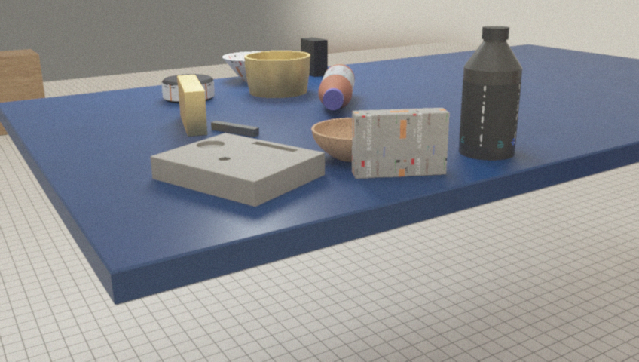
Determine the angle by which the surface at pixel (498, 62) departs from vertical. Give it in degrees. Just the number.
34

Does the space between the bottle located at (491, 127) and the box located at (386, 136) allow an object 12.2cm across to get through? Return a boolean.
false

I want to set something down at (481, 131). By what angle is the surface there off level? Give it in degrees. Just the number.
90

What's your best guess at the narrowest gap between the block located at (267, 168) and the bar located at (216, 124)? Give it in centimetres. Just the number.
7.7

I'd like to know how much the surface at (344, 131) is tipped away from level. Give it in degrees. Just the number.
57

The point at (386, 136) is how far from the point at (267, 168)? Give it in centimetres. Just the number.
13.1

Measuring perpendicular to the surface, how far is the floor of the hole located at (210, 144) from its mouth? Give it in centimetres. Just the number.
0.5

